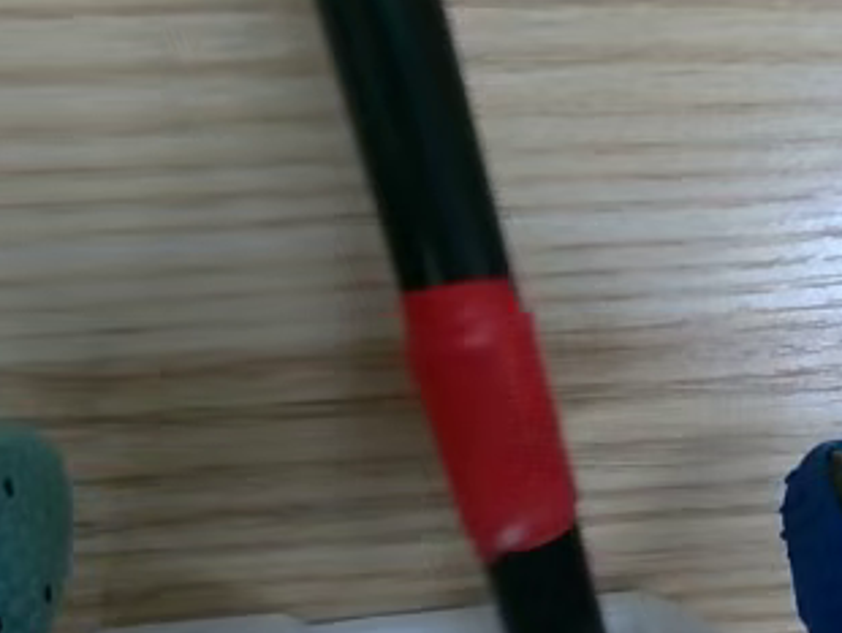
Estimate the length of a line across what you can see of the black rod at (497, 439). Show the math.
Actual span ≈ 1.3 cm
Endpoints: (440, 456), (557, 423)
Apparent span = sqrt((557 - 440)^2 + (456 - 423)^2) = 122 px
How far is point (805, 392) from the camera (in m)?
0.151
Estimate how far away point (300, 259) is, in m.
0.126
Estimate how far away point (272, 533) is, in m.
0.139
